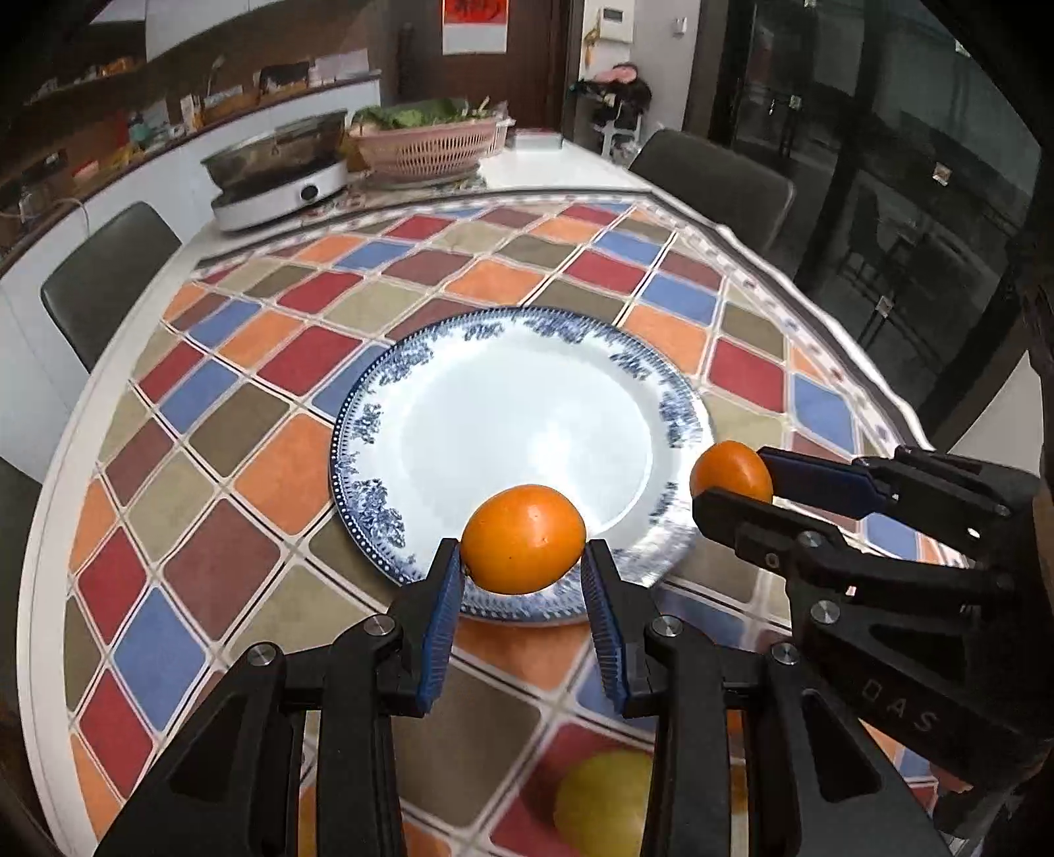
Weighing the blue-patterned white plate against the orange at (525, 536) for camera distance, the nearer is the orange.
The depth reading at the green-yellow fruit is 9.8 cm.
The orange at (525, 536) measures 3.5 cm across.
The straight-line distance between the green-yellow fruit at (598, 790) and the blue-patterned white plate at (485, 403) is 20.6 cm.
